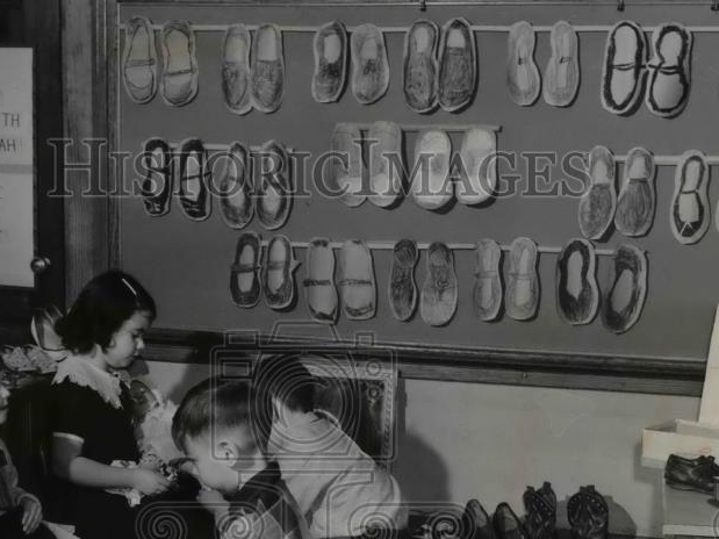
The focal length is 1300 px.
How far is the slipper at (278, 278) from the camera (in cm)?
265.8
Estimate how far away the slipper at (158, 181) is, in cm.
258.0
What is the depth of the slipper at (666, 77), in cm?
255.1
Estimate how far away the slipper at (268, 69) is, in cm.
258.6
